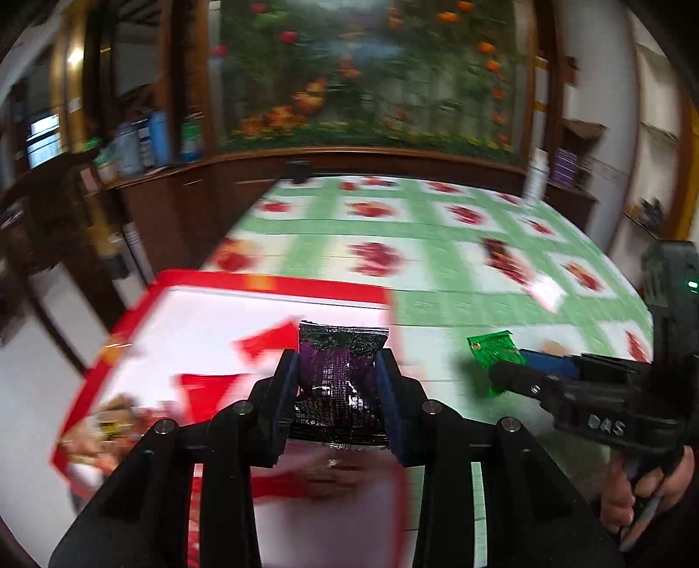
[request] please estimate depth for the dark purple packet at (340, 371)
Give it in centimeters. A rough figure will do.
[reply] I'd estimate 12 centimeters.
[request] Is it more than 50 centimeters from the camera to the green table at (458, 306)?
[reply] no
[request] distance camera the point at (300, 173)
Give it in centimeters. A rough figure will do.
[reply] Around 63 centimeters.
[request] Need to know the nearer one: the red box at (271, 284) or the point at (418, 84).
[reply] The red box at (271, 284), it seems.
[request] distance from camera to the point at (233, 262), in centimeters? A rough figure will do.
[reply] Somewhere near 35 centimeters.
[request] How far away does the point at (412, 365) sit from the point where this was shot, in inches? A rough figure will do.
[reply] Somewhere near 9 inches.
